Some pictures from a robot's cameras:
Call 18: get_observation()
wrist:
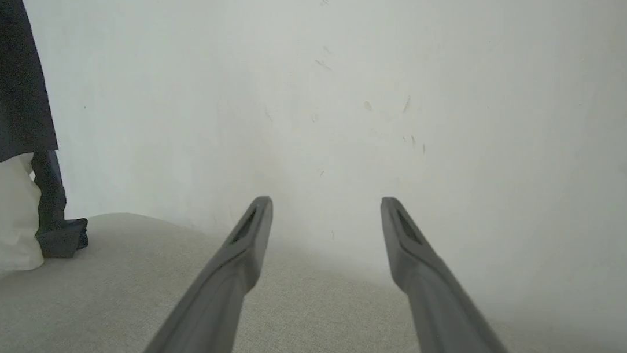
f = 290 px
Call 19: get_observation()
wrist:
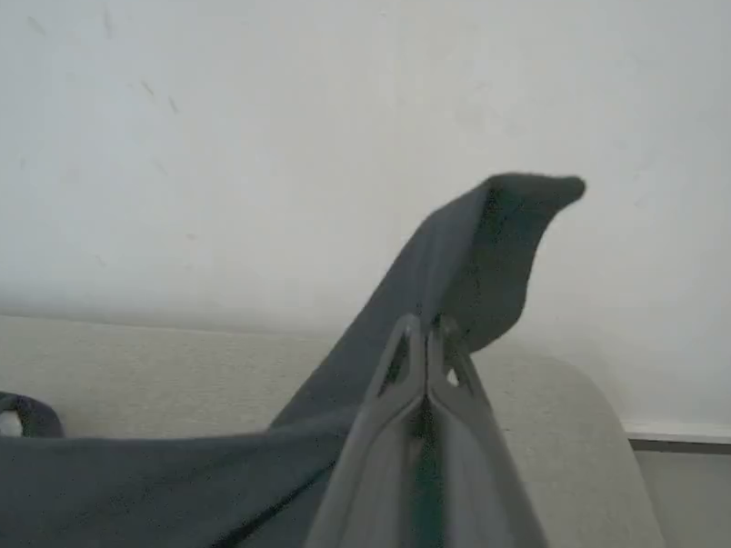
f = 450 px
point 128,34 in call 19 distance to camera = 38 cm
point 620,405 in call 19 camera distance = 64 cm
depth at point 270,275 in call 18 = 43 cm
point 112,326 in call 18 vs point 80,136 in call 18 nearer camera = point 112,326 in call 18
